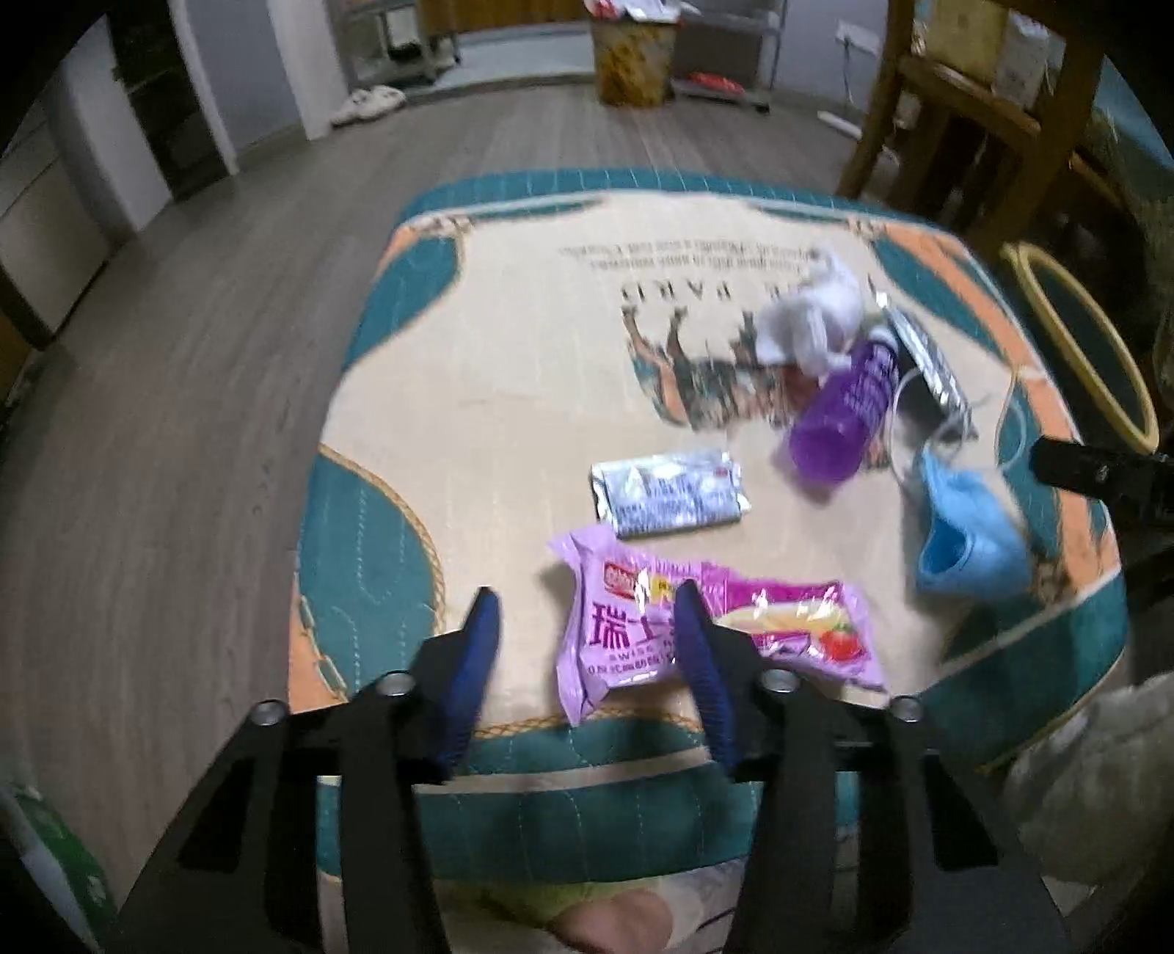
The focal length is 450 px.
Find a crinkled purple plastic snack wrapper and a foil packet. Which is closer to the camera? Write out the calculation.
Crinkled purple plastic snack wrapper: pixel (617, 641), depth ≈ 12.6 cm
Foil packet: pixel (695, 488), depth ≈ 16.7 cm
Compare the depths: 12.6 < 16.7
Closer: crinkled purple plastic snack wrapper
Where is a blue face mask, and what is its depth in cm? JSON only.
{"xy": [972, 521], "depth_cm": 13.5}
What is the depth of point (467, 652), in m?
0.09
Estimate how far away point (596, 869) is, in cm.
10.9
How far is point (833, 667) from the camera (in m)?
0.12
